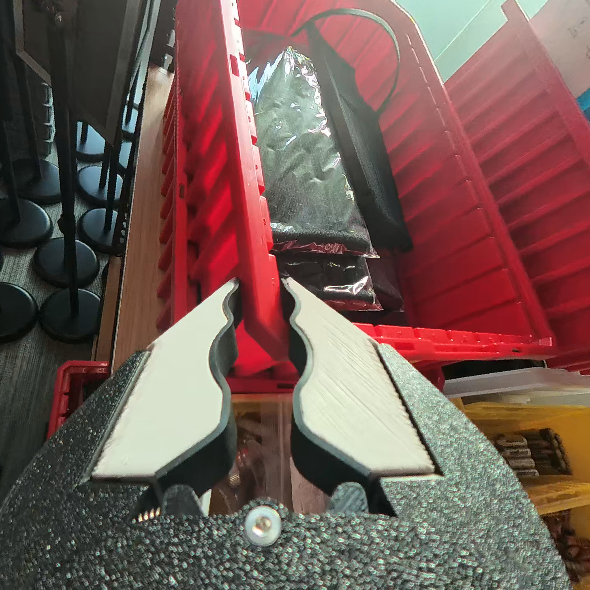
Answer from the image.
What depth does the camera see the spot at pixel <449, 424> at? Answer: Somewhere near 0.074 m.
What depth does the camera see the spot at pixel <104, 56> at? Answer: Somewhere near 0.543 m.
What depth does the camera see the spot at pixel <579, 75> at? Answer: Somewhere near 0.347 m.
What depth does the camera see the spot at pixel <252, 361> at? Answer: Somewhere near 0.184 m.
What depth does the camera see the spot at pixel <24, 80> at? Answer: Somewhere near 1.050 m.
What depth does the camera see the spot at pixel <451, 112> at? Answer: Somewhere near 0.363 m.
